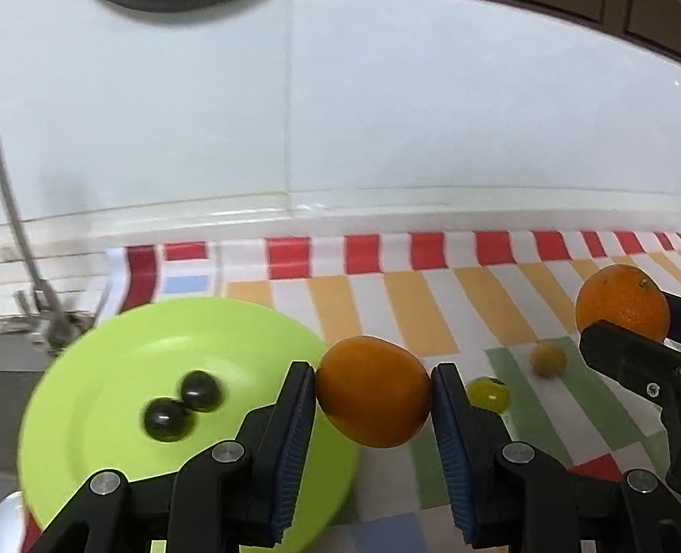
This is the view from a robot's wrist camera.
The image puts the lime-green plate near x=118, y=364 at a depth of two hundred sixty-seven millimetres.
Looking through the camera, the green grape near x=489, y=395 is about two hundred forty-four millimetres away.
The segment joining the small yellow fruit near x=549, y=358 and the orange mandarin near x=374, y=390 has a length of two hundred seventeen millimetres.
Looking at the small yellow fruit near x=549, y=358 and the orange mandarin near x=374, y=390, the camera sits closer to the orange mandarin.
The depth gap between point x=354, y=475 and the farther point x=42, y=222 is one hundred nineteen millimetres.
